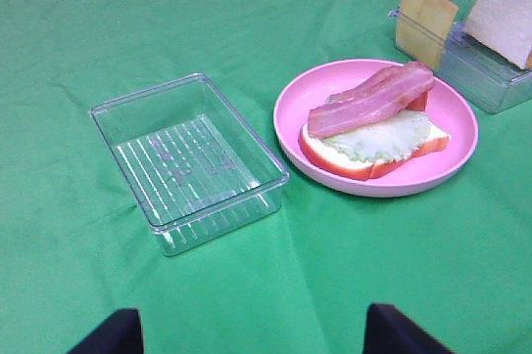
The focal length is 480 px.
To give the pink meat strip @ (375, 102) more sideways clearance from the bread slice @ (512, 26), which way should the pink meat strip @ (375, 102) be slid in the image, left or right?
=> left
If the camera pans right, does the pink meat strip @ (375, 102) leave the frame later or earlier than whatever is at the centre right now?
=> later
